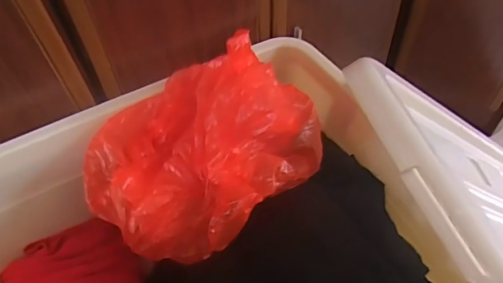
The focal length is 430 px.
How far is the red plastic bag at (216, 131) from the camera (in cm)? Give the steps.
Endpoints: (127, 244), (307, 95)
Physical size ~ 30.6 cm
Size in pixels = sqrt((307 - 127)**2 + (244 - 95)**2) = 234 px
Distance from the camera = focal length * physical size / size in pixels = 430 * 30.6 / 234 = 56.2 cm
